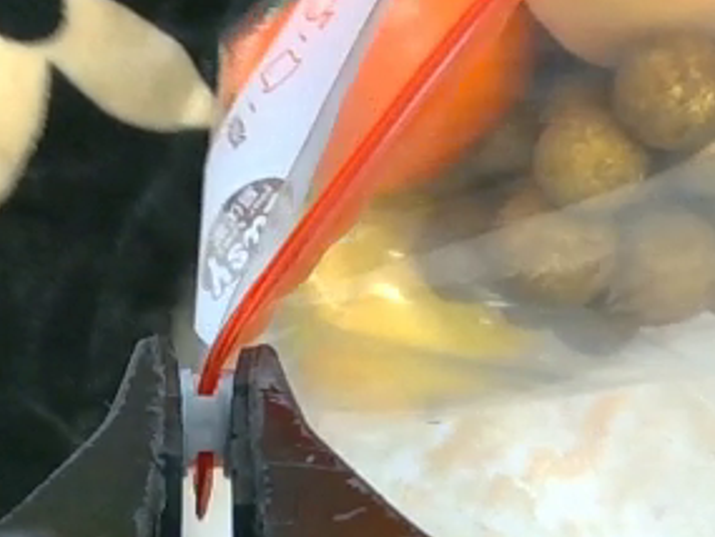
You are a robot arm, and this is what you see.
1. Depth comparison between pixel (284, 390) and pixel (513, 525): which is farther?
Pixel (513, 525) is farther.
2. Depth estimate for pixel (161, 269), please. Give it in inches.
14 inches from the camera.
3. How far apart, point to point, are pixel (284, 390) and pixel (430, 457)? Give it in inches.
I get 10 inches.
4. From the camera, how far is pixel (104, 164)? Give it in inches.
Somewhere near 13 inches.
